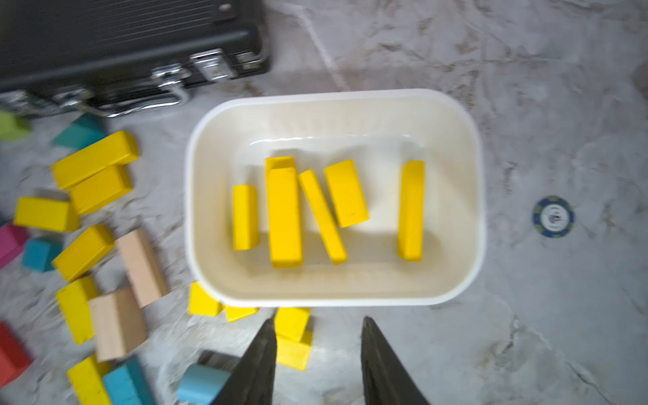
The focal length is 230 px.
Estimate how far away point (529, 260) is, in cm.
23.8
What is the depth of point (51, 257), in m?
0.255
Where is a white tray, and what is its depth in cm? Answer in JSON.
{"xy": [333, 296], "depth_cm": 18.7}
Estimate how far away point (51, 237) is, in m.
0.267
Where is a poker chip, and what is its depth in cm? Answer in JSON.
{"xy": [554, 217], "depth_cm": 23.5}
